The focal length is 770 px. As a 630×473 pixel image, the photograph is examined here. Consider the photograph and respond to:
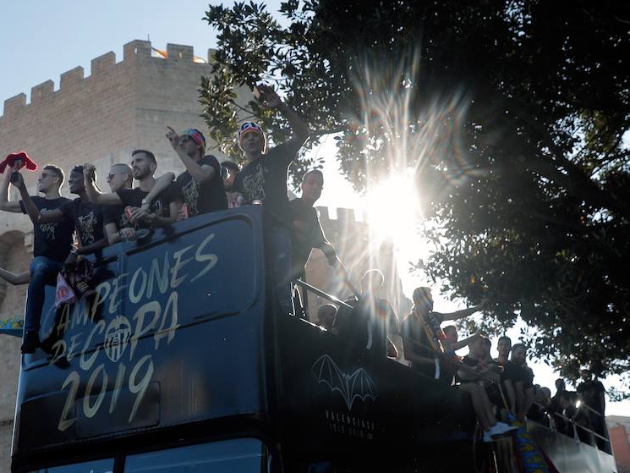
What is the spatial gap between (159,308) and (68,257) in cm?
108

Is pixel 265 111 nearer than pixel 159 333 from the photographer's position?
No

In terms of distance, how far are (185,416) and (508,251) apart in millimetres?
6167

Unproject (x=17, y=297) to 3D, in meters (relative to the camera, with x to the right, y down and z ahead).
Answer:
(-11.32, 2.31, 28.99)

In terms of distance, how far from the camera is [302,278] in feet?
15.9

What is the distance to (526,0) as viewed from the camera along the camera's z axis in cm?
815

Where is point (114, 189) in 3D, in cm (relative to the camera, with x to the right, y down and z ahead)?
(-140, -33, 533)

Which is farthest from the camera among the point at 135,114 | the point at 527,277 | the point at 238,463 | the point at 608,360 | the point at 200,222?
the point at 135,114

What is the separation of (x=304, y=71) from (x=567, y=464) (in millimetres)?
5402

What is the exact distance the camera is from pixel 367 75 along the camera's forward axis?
8.35m

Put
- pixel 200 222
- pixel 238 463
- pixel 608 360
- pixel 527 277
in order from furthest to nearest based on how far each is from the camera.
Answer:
pixel 608 360
pixel 527 277
pixel 200 222
pixel 238 463

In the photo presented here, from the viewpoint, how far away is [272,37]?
31.3 ft

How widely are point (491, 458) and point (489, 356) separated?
162 cm

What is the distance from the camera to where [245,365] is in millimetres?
3782

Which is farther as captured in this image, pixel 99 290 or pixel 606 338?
pixel 606 338

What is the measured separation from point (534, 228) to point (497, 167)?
1094 millimetres

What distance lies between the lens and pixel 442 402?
580 cm

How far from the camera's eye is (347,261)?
3056cm

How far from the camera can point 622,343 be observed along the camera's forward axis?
28.5 feet

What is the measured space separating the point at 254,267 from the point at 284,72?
566cm

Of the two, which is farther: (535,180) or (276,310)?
(535,180)

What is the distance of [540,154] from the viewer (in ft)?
28.1

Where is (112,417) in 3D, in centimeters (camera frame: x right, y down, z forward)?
(-108, 97, 408)
